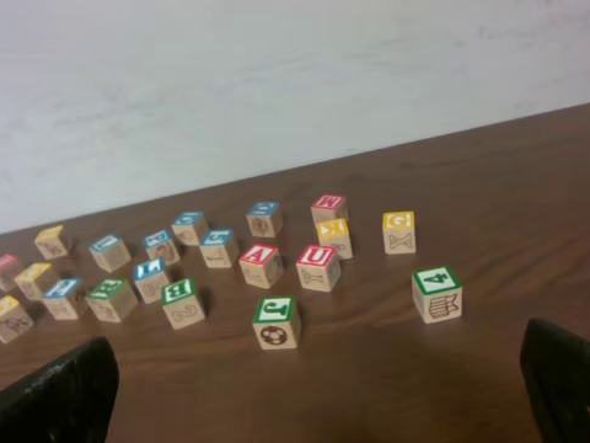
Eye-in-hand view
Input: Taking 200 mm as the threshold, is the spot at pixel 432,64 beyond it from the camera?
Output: Yep
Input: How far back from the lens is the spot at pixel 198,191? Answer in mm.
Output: About 626 mm.
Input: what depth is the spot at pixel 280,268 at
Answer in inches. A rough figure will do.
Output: It's 16 in away.
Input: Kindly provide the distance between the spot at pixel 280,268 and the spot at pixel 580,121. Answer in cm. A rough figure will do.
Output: roughly 50 cm
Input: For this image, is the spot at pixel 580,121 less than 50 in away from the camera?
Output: Yep
